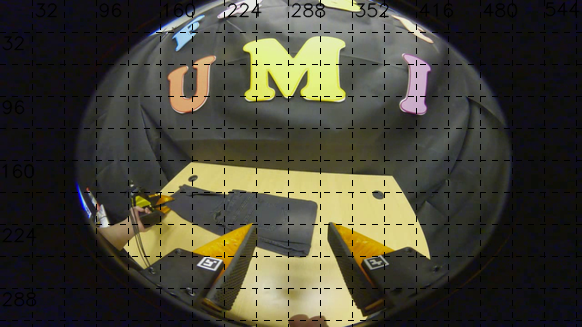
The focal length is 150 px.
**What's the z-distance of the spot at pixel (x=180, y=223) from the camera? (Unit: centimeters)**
38.6

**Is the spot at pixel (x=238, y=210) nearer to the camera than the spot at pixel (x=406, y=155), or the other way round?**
spot at pixel (x=238, y=210)

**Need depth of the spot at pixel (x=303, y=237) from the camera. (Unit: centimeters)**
36.6

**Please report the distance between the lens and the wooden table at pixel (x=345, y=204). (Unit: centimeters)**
50.6

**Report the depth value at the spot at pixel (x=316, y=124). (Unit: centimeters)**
51.9

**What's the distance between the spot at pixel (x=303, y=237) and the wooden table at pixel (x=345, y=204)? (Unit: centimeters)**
23.0

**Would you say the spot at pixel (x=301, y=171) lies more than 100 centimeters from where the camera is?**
No.

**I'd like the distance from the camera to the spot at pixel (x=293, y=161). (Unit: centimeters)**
65.2

